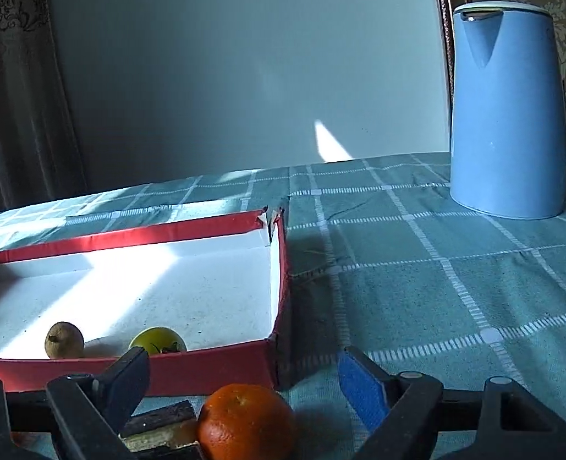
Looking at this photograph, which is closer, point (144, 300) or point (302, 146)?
point (144, 300)

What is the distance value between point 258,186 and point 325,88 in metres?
0.599

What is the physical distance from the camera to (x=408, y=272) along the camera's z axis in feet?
1.020

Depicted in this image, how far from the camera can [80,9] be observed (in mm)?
1158

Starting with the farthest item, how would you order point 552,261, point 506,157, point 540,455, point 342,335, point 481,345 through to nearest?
point 506,157 > point 552,261 > point 342,335 > point 481,345 > point 540,455

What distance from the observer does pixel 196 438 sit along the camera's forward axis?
15.8 cm

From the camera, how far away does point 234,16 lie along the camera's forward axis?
3.502 ft

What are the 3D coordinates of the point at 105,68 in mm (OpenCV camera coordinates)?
(-580, -553, 1217)

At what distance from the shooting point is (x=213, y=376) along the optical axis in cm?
20.4

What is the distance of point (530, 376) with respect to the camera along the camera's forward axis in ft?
0.628

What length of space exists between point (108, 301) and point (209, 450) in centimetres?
20.6

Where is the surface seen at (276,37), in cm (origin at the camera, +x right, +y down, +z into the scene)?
(-0.9, -53.6, 106.0)

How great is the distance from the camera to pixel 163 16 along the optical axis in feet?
3.654

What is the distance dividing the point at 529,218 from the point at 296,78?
32.89 inches

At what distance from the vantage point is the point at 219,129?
1205mm

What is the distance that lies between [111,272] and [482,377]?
1.078 feet

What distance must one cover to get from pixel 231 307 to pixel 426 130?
0.908 meters

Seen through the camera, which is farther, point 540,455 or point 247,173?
point 247,173

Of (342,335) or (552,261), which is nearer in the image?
(342,335)

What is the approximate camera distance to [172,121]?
1231mm

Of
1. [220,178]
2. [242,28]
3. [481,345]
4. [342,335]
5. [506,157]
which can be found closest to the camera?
[481,345]

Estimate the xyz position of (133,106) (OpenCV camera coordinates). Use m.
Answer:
(-0.481, -0.412, 1.245)

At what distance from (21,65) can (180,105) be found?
1.907ft
